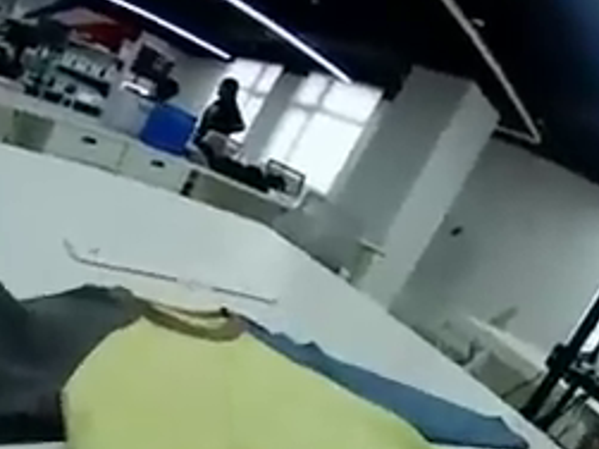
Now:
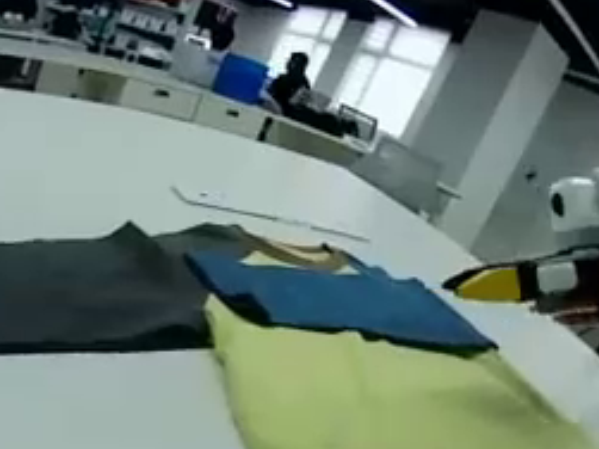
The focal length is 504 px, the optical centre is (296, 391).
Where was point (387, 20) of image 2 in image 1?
[322, 75]
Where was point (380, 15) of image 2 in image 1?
[315, 70]
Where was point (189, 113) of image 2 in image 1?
[114, 162]
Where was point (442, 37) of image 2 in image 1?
[375, 93]
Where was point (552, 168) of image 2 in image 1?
[478, 223]
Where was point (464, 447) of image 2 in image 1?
out of view
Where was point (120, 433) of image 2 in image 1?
out of view
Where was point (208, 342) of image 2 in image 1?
[60, 433]
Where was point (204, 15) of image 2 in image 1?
[141, 62]
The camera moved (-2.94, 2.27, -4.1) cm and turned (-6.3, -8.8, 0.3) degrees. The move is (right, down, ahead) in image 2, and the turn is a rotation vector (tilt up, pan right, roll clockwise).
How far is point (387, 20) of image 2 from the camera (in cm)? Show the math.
Match in image 1: (322, 75)
Lens distortion: too large to triangulate
Depth by eye: about 510.6 cm
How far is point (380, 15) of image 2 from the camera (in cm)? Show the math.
Match in image 1: (315, 70)
Lens distortion: too large to triangulate
Depth by eye: about 516.2 cm
